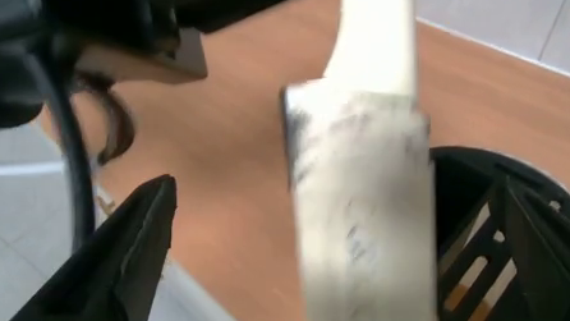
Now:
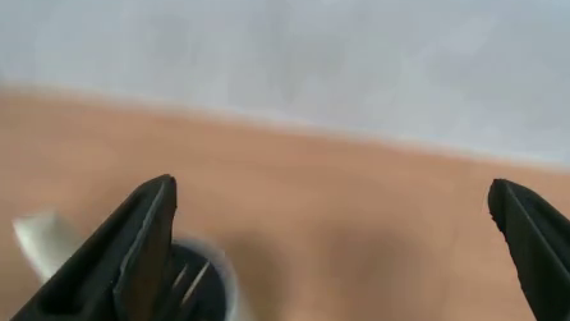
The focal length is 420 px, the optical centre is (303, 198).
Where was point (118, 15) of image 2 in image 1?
out of view
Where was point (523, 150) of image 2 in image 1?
out of view
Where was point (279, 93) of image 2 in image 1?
[552, 14]
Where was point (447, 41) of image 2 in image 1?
out of view
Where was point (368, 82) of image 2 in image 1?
out of view
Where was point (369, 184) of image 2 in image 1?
out of view
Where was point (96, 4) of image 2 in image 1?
out of view
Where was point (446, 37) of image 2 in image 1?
out of view
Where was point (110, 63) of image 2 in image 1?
out of view
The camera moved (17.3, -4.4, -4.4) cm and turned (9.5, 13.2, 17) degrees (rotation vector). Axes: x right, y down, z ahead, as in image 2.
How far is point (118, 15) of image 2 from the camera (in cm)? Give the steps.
In image 1: out of view, so can't triangulate
Estimated depth: about 73.8 cm
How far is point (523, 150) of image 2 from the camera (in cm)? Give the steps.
In image 1: out of view, so can't triangulate
Estimated depth: about 63.1 cm
